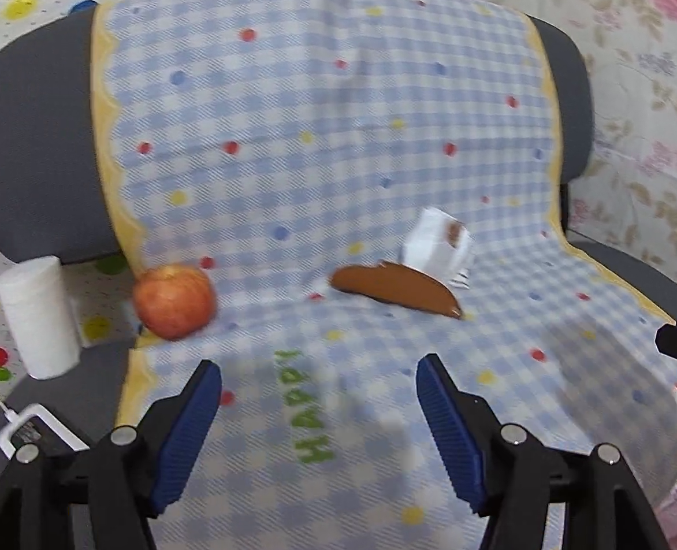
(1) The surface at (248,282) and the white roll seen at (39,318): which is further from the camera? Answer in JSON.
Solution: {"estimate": "surface at (248,282)"}
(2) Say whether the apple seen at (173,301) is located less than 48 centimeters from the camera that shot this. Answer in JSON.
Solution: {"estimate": true}
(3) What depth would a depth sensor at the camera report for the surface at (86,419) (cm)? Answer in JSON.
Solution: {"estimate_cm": 22.5}
